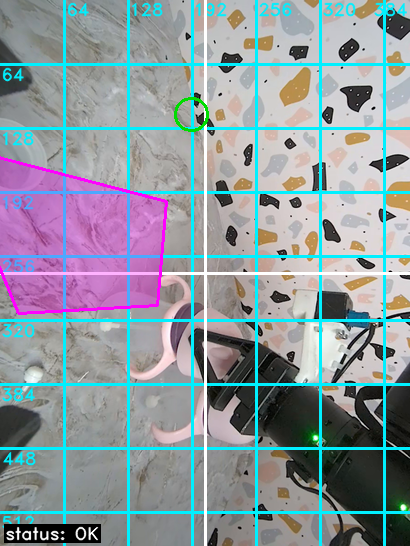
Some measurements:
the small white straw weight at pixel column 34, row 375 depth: 35.9 cm
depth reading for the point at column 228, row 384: 27.7 cm
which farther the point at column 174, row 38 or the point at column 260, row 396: The point at column 174, row 38
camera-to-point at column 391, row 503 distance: 22.2 cm
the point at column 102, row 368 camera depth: 44.8 cm
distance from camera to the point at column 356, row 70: 46.1 cm
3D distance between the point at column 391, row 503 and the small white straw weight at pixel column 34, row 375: 32.8 cm
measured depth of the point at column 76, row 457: 42.4 cm
